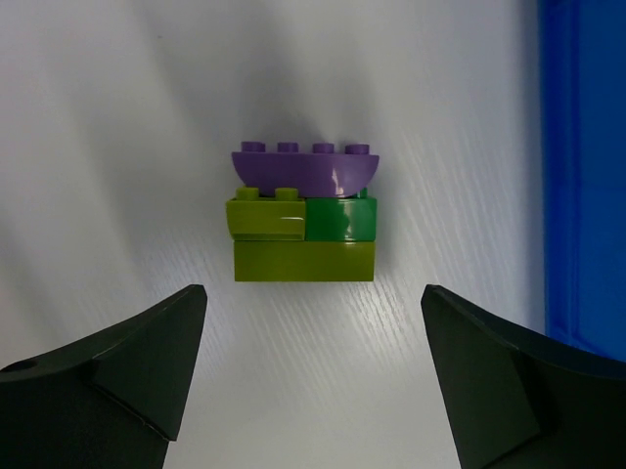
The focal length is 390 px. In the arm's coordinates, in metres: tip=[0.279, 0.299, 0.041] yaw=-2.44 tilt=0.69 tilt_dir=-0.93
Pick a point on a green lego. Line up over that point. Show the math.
Green lego: at (261, 261)
Where the gripper would land: (310, 277)
Offset right in the picture: about -0.022 m
Offset up in the picture: about 0.008 m
Picture right, in the arm's axes = (cos(yaw), sin(yaw)) = (cos(-2.44), sin(-2.44)) = (-0.764, -0.645)
Picture up, in the arm's axes = (-sin(yaw), cos(yaw)) = (0.645, -0.764)
Move = offset right * picture right + offset up * picture up = -0.022 * (-0.764, -0.645) + 0.008 * (0.645, -0.764) = (0.022, 0.008) m
Target = tip + move = (0.279, 0.299) + (0.022, 0.008) = (0.301, 0.307) m
Length of the move = sqrt(0.022^2 + 0.008^2) = 0.023 m
Lined up before the move (within 0.02 m)? 0.023 >= 0.02, so no
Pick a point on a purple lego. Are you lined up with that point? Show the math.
Purple lego: at (323, 173)
Where the gripper would land: (310, 277)
Offset right in the picture: about 0.005 m
Offset up in the picture: about 0.047 m
Picture right, in the arm's axes = (cos(yaw), sin(yaw)) = (cos(-2.44), sin(-2.44)) = (-0.764, -0.645)
Picture up, in the arm's axes = (-sin(yaw), cos(yaw)) = (0.645, -0.764)
Move = offset right * picture right + offset up * picture up = 0.005 * (-0.764, -0.645) + 0.047 * (0.645, -0.764) = (0.026, -0.039) m
Target = tip + move = (0.279, 0.299) + (0.026, -0.039) = (0.305, 0.260) m
Length of the move = sqrt(0.026^2 + (-0.039)^2) = 0.047 m
Lined up (within 0.02 m)? 0.047 >= 0.02, so no
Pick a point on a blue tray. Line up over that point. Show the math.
Blue tray: at (583, 31)
Where the gripper would land: (310, 277)
Offset right in the picture: about 0.117 m
Offset up in the picture: about 0.106 m
Picture right, in the arm's axes = (cos(yaw), sin(yaw)) = (cos(-2.44), sin(-2.44)) = (-0.764, -0.645)
Picture up, in the arm's axes = (-sin(yaw), cos(yaw)) = (0.645, -0.764)
Move = offset right * picture right + offset up * picture up = 0.117 * (-0.764, -0.645) + 0.106 * (0.645, -0.764) = (-0.021, -0.156) m
Target = tip + move = (0.279, 0.299) + (-0.021, -0.156) = (0.258, 0.143) m
Length of the move = sqrt((-0.021)^2 + (-0.156)^2) = 0.157 m
Lined up before the move (within 0.02 m)? 0.157 >= 0.02, so no
